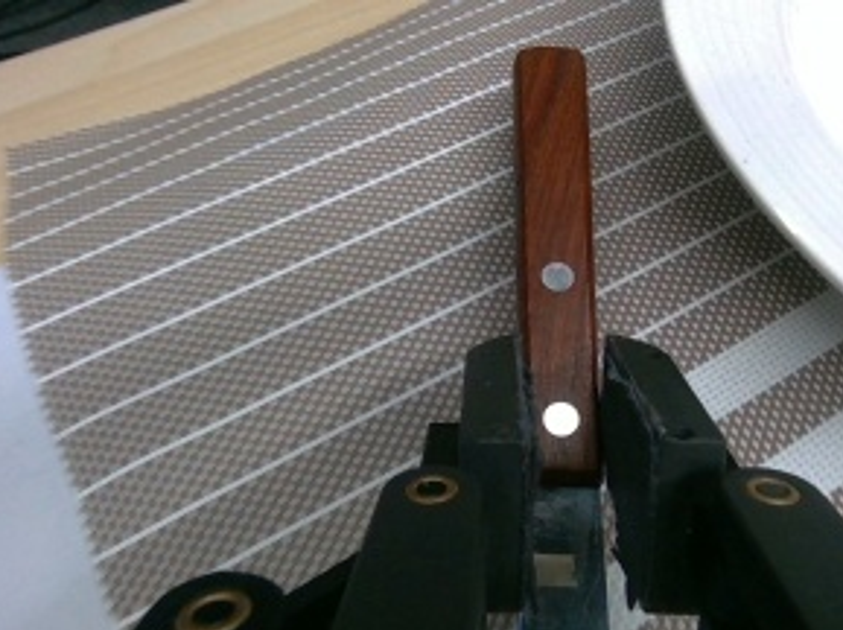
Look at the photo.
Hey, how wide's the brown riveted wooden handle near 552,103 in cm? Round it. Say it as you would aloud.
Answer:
one centimetre
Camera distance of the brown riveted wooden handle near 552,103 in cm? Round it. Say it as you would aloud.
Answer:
eleven centimetres
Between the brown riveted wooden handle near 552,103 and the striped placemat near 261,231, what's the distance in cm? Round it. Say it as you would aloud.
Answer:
seven centimetres
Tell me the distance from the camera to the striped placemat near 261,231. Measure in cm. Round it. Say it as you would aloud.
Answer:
fourteen centimetres
